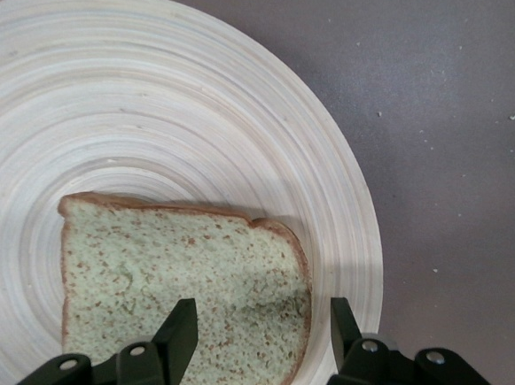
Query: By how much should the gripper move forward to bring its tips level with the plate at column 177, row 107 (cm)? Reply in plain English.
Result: The plate at column 177, row 107: 3 cm.
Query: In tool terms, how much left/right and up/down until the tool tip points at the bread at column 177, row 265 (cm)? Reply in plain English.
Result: The offset is 5 cm to the left and 2 cm up.
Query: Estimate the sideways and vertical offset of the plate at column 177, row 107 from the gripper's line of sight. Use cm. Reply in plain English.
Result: 5 cm to the left and 10 cm up, then it's aligned.
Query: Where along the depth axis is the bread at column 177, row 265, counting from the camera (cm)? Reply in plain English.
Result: 18 cm, roughly.
